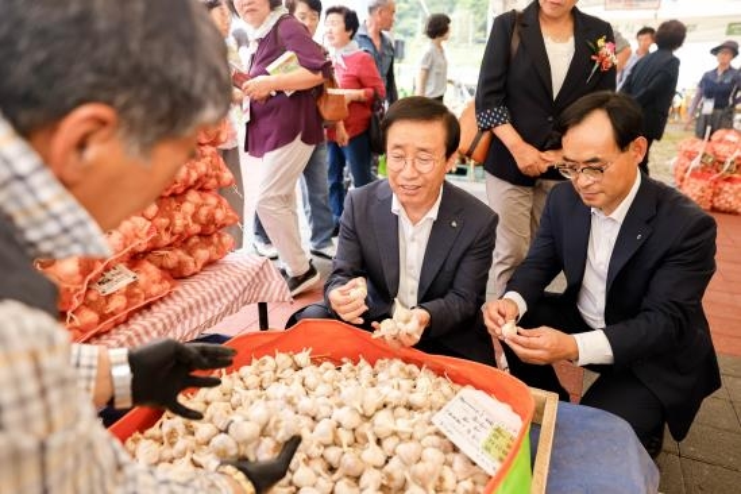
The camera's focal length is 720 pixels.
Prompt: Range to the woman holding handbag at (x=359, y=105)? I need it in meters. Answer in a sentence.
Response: In camera coordinates, the woman holding handbag at (x=359, y=105) has a depth of 4.18 m.

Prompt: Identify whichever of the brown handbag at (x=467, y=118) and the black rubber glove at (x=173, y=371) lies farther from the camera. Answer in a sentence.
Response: Between the brown handbag at (x=467, y=118) and the black rubber glove at (x=173, y=371), the more distant from the lens is the brown handbag.

